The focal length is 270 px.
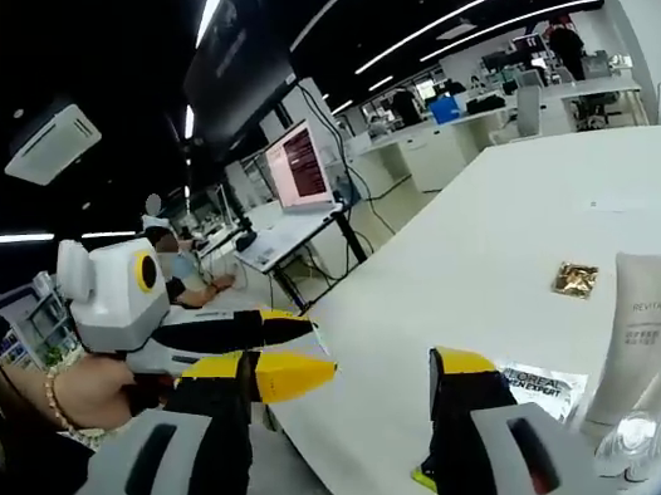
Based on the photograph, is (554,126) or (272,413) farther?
(554,126)

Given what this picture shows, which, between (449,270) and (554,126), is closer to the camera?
(449,270)

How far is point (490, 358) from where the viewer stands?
249 mm

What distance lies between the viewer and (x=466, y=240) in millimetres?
488

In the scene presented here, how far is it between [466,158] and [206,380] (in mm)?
2864

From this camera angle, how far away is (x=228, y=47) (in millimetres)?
498

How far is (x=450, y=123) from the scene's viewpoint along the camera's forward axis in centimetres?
221.2

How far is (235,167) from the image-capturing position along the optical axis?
5.36 m

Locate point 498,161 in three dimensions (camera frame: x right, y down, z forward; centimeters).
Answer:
(58.4, -29.6, 75.9)

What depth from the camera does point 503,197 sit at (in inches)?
21.39

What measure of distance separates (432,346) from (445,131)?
2.54m

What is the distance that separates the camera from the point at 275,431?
0.31 m

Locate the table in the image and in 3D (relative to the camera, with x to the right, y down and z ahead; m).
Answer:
(494, 236), at (0.315, -0.018, 0.443)

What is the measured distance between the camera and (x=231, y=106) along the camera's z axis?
633mm

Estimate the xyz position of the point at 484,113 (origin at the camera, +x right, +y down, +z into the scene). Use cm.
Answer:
(139.4, -120.7, 189.6)

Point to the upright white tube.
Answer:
(642,337)

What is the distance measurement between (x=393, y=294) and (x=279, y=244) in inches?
12.88

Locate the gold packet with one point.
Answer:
[577,279]

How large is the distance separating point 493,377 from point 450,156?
280.1 centimetres

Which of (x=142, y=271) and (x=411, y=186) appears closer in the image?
(x=142, y=271)
